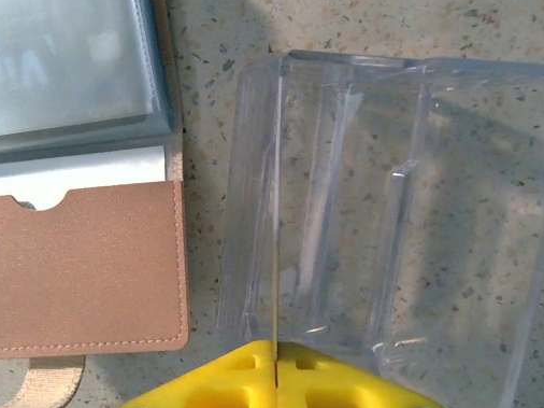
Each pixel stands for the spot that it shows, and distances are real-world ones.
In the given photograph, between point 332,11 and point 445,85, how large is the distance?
48 mm

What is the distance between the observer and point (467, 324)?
164mm

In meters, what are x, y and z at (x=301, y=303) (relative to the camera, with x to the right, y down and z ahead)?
(0.011, 0.039, 0.164)

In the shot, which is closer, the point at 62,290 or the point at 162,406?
the point at 162,406

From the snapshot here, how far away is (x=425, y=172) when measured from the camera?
0.15m

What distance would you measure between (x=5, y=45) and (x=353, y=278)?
0.15 meters

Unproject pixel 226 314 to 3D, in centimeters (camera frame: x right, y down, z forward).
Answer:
(-1.9, 4.5, 17.0)

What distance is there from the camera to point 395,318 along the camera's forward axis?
16.5 cm

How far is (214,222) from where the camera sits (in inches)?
6.44

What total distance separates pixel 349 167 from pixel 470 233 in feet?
0.17

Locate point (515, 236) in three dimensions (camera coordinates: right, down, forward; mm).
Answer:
(91, 12, 156)

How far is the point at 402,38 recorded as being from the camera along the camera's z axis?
14.7 cm

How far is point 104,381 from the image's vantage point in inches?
7.06

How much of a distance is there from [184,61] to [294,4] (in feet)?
0.14

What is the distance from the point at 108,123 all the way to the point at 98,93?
0.035 feet

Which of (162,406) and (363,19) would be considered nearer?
(162,406)

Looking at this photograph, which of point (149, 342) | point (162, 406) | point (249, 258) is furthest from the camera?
point (249, 258)

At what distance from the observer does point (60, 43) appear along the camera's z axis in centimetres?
14.1

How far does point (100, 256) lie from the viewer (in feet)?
0.48

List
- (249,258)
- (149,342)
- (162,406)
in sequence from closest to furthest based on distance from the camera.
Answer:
(162,406) → (149,342) → (249,258)

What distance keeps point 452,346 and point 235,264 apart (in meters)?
0.09

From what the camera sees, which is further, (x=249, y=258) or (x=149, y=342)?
(x=249, y=258)

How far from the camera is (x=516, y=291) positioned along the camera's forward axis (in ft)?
0.53
